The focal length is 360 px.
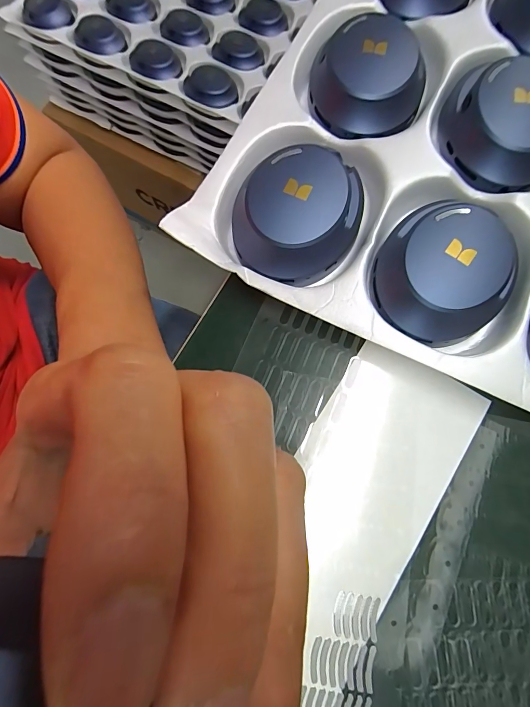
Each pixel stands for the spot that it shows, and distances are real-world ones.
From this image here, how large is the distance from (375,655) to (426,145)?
0.29m

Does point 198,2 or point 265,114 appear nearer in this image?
point 265,114

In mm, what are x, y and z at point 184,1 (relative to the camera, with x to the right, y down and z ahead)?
(-156, -684, 746)

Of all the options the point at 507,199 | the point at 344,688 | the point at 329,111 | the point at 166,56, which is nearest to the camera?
the point at 344,688

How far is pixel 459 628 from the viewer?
17.1cm

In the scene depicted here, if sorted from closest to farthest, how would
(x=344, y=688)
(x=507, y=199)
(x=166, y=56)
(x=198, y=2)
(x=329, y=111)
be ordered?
(x=344, y=688) → (x=507, y=199) → (x=329, y=111) → (x=166, y=56) → (x=198, y=2)

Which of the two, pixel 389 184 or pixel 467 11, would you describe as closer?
pixel 389 184

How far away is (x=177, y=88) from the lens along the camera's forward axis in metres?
0.65

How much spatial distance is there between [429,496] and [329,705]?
112mm

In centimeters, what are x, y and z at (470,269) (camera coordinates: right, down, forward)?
(11.1, -4.4, 19.3)

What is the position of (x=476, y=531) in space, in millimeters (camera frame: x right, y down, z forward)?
(114, 96, 184)

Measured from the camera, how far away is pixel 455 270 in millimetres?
193

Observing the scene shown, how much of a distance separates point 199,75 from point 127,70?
0.12 m

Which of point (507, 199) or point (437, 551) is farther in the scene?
point (507, 199)

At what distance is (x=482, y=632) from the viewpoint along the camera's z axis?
0.558 feet

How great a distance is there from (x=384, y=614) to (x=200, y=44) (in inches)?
34.98

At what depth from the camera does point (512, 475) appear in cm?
19.2

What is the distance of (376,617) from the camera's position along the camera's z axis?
6.78 inches

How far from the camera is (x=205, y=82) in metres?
0.65

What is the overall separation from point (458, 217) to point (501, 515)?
6.48 inches

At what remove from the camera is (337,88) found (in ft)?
0.79

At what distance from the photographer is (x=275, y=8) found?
2.305 feet

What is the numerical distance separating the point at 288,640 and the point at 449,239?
7.87 inches
